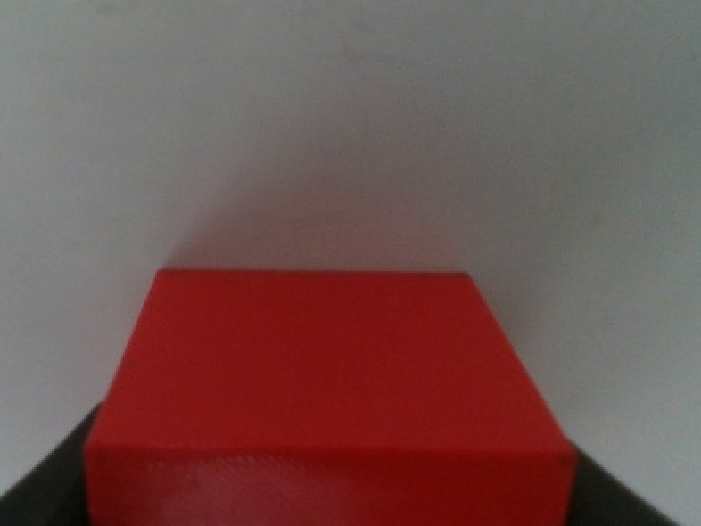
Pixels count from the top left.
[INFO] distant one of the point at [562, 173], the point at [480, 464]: the point at [562, 173]
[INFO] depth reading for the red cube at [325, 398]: 3.9 inches
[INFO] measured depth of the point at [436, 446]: 3.6 inches
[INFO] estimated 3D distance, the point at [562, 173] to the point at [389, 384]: 2.1 inches
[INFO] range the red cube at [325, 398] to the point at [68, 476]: 1.2 inches
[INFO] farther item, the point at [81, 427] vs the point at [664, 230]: the point at [664, 230]
